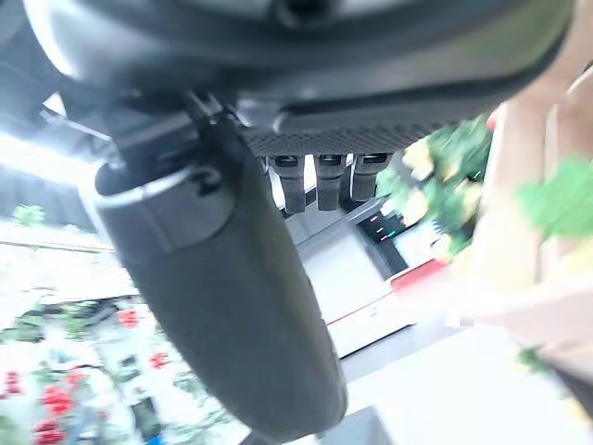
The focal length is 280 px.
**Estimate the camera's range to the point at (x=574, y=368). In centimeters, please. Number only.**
18.5

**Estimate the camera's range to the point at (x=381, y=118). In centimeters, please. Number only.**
6.0

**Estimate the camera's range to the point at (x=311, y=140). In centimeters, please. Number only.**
8.9

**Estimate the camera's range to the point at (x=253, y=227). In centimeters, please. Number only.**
6.1

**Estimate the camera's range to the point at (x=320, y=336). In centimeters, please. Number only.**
8.2

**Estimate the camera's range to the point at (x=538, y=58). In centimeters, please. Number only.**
4.8

